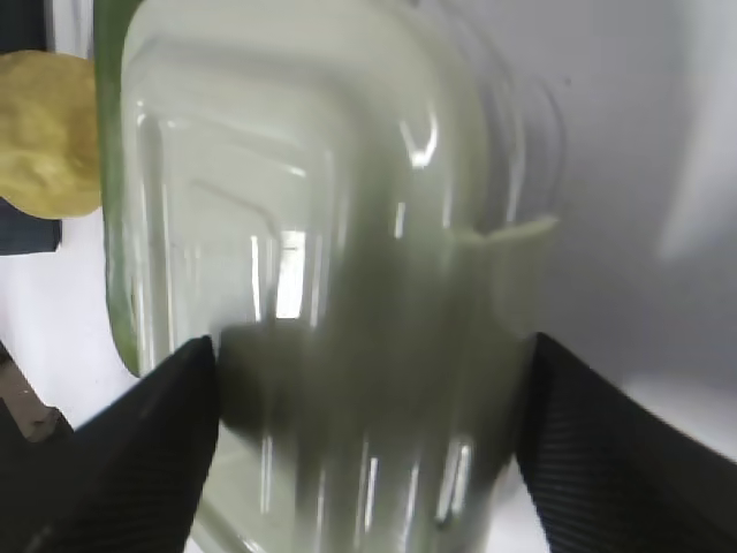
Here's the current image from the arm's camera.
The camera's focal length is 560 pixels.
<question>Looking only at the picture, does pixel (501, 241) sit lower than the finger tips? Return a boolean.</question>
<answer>False</answer>
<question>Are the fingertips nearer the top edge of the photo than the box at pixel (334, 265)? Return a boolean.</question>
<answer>False</answer>
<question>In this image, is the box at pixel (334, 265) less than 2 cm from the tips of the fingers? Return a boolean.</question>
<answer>False</answer>
